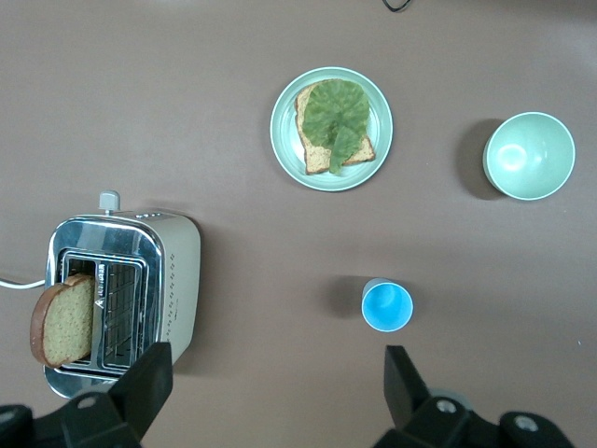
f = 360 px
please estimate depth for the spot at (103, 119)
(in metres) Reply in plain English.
Seen from the camera, the spot at (103, 119) lies at a depth of 0.621 metres.
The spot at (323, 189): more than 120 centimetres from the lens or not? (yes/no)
no
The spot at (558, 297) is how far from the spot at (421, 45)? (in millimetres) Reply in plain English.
The estimated distance from the spot at (558, 297) to the spot at (421, 45) is 495 millimetres.
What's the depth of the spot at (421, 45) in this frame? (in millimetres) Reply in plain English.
Looking through the camera, the spot at (421, 45) is about 599 millimetres away.
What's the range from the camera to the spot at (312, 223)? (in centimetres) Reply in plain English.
The spot at (312, 223) lies at roughly 62.8 centimetres from the camera.
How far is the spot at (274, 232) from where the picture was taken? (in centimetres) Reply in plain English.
The range from the camera to the spot at (274, 232) is 63.1 centimetres.
